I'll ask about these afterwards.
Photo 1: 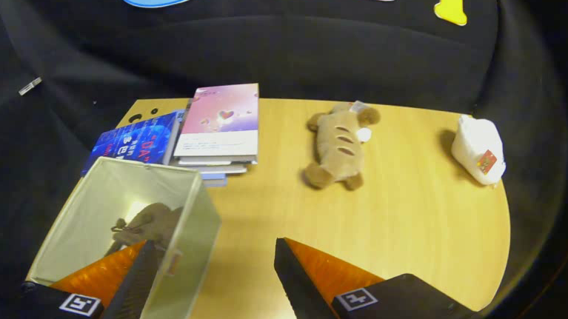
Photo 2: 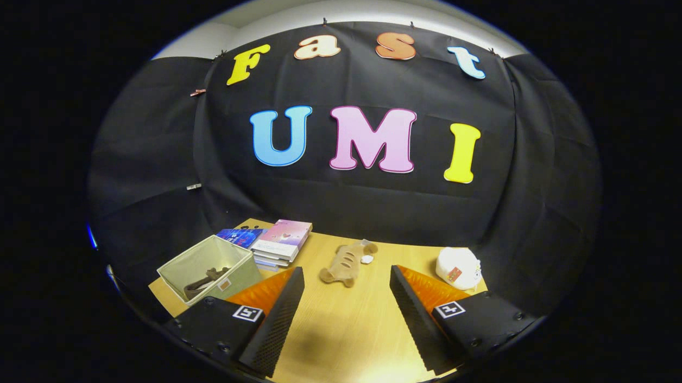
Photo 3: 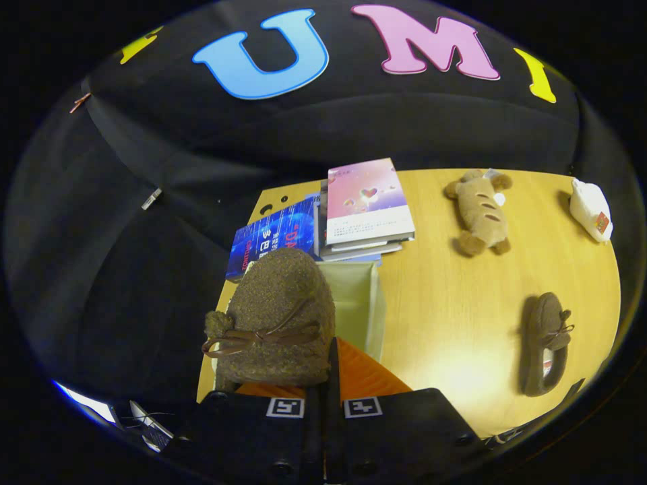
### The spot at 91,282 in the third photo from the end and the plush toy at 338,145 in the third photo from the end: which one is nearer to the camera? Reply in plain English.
It looks like the spot at 91,282 in the third photo from the end is nearer.

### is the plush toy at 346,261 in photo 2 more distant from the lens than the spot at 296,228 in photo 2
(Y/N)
N

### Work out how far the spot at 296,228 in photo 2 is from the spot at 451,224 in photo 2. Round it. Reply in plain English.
70 centimetres or so.

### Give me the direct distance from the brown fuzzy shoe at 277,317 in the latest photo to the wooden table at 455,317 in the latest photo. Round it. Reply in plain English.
About 35 centimetres.

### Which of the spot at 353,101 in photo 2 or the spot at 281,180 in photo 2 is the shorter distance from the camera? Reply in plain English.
The nearer one is the spot at 353,101 in photo 2.

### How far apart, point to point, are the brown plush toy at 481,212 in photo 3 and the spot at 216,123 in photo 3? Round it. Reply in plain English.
The distance is about 73 centimetres.

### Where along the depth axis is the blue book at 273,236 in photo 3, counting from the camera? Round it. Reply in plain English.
Close to 50 centimetres.

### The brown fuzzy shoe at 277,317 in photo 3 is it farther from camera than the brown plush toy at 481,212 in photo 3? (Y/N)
N

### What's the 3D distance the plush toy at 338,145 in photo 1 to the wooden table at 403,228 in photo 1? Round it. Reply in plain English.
Best guess: 23 centimetres.

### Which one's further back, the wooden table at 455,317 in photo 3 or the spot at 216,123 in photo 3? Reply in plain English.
It would be the spot at 216,123 in photo 3.

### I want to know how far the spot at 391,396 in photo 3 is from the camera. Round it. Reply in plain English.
The camera is 6 centimetres from the spot at 391,396 in photo 3.

